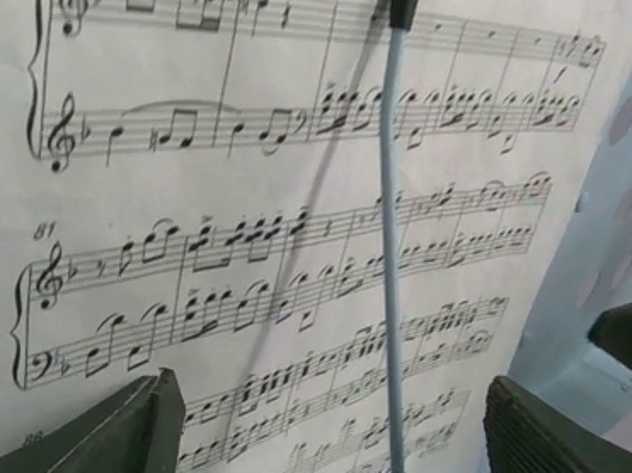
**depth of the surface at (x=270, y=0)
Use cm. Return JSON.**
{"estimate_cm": 12.8}

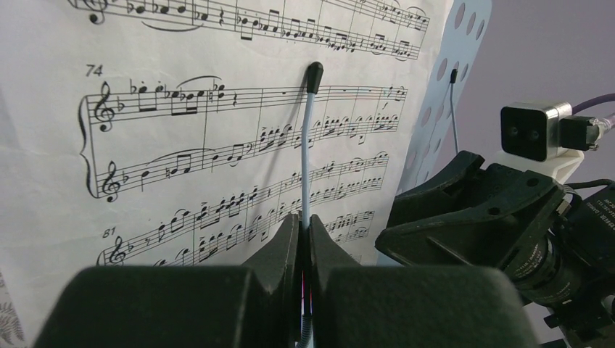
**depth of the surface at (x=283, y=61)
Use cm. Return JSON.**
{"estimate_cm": 11.8}

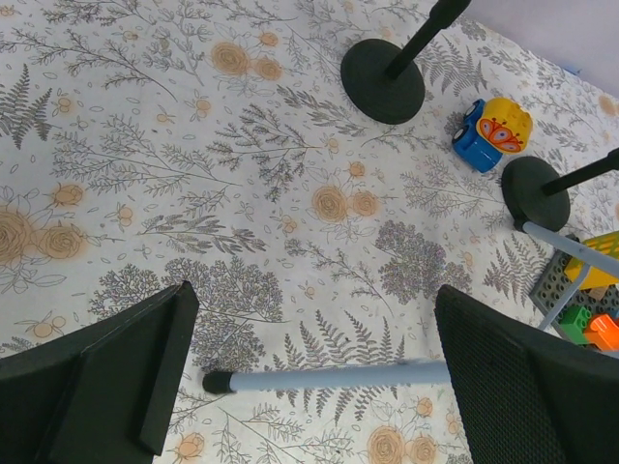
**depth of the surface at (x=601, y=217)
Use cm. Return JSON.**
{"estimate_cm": 59.5}

